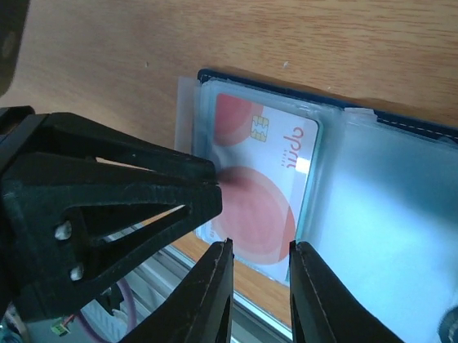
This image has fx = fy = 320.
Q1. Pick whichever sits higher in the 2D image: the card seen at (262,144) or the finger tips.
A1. The card seen at (262,144).

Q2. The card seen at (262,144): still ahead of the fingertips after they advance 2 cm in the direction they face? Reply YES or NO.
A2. YES.

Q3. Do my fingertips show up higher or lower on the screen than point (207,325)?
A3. Higher.

